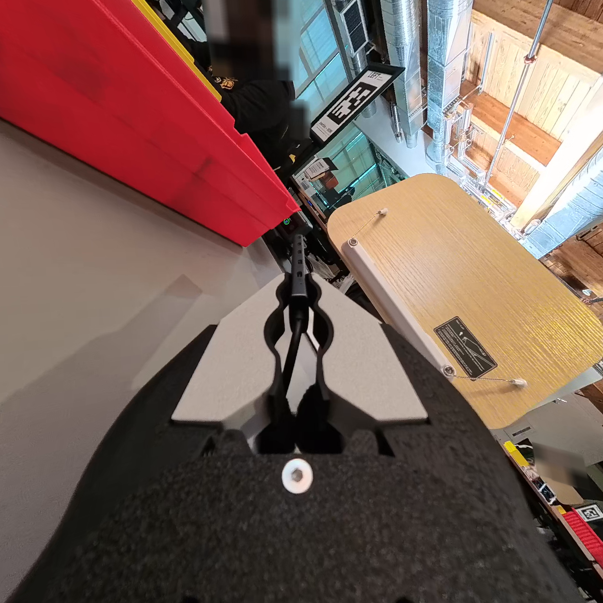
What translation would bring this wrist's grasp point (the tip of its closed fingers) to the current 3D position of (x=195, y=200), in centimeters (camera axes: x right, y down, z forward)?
(-11.9, -9.9, 13.3)

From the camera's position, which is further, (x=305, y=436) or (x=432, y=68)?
(x=432, y=68)

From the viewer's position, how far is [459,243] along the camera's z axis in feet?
1.186

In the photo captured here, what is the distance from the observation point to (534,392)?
28.4cm

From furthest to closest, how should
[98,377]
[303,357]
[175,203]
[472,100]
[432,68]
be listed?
[472,100]
[432,68]
[303,357]
[175,203]
[98,377]

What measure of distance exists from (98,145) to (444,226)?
0.412 meters

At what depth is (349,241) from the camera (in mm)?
336

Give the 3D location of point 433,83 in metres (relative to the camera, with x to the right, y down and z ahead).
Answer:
(1.776, -2.933, 3.402)

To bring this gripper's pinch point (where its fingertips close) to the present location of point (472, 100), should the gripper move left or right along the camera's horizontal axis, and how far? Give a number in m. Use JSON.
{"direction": "right", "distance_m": 2.509}

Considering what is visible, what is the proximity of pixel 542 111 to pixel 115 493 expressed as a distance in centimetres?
489.1

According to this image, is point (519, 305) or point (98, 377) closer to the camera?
point (98, 377)

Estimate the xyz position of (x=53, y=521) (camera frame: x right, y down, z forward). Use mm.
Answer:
(-86, 76, 88)

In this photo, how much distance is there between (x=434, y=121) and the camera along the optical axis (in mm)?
3948

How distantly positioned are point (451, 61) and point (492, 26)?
0.453 meters

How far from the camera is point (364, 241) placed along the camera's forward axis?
363mm

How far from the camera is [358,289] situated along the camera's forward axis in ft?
6.683

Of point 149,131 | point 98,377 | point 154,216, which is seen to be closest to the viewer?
point 98,377

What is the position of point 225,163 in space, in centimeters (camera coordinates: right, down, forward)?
(-7.9, -14.2, 26.0)

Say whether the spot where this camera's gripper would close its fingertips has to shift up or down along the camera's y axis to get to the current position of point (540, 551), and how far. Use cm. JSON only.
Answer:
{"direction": "down", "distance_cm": 5.8}

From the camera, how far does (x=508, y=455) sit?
122.73 inches

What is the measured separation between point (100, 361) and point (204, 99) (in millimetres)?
416

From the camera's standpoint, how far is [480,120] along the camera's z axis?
3.626 m

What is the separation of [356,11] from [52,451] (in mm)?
5949

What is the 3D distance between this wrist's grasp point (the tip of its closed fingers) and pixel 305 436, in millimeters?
139

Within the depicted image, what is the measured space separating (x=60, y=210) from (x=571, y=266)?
576.8 cm

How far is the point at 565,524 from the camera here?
1.842 metres

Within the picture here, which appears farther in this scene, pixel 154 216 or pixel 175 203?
pixel 175 203
